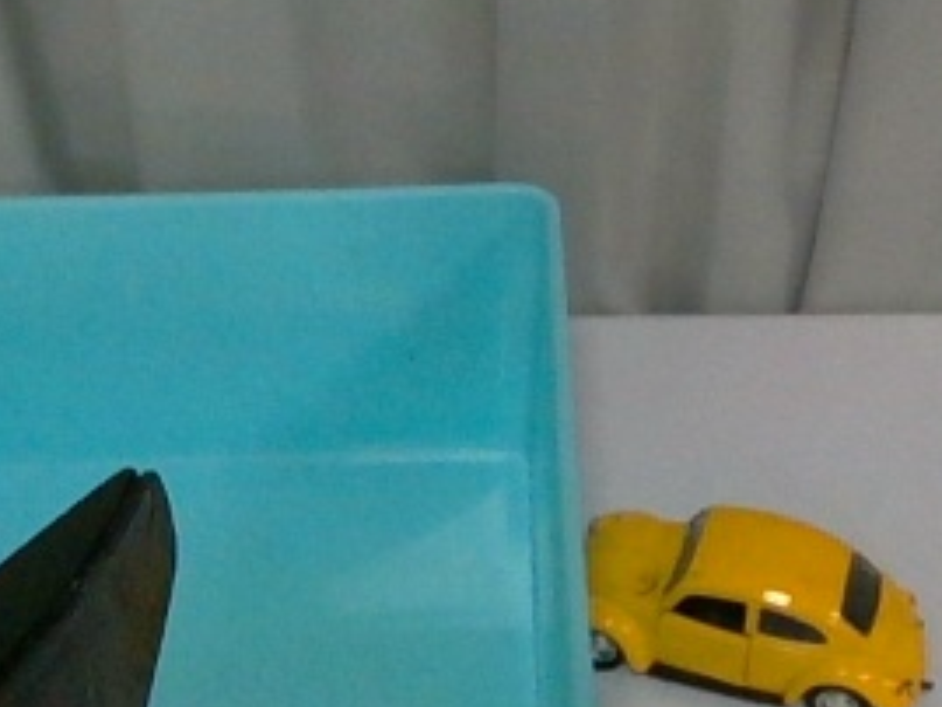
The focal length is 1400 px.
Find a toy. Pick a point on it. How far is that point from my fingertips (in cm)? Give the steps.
Where the fingertips would meet: pixel (709, 483), depth ≈ 10.2 cm
Toy: pixel (740, 603), depth ≈ 37.8 cm
Forward = object depth - fingertip depth = 37.8 - 10.2 = 27.6 cm
Right of the fingertips ≈ 3.3 cm
Down from the fingertips ≈ 9.1 cm
Total distance = √(forward² + right² + down²) = √(27.6² + 3.3² + 9.1²) = 29.2 cm
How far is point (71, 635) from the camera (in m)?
0.082
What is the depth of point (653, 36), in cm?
46.4
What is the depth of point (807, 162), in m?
0.505
